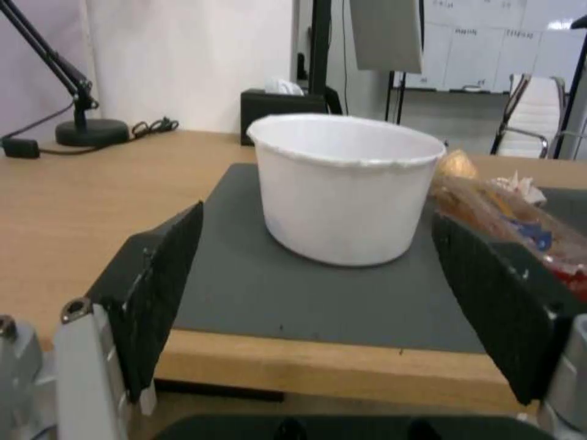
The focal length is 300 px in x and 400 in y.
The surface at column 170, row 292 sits 4 inches from the camera.
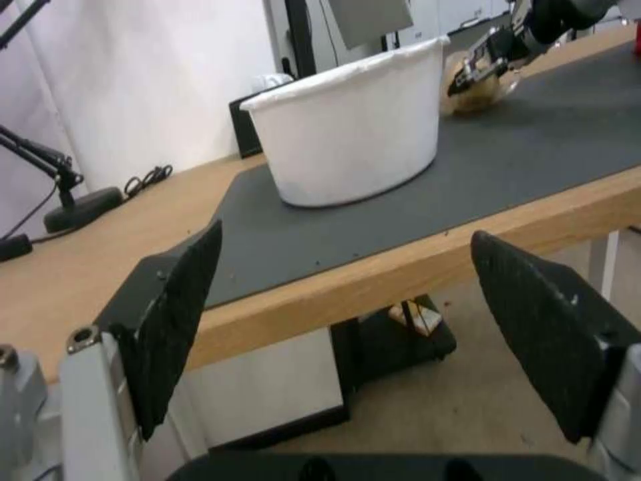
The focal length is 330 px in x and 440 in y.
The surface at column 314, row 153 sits 12 inches from the camera.
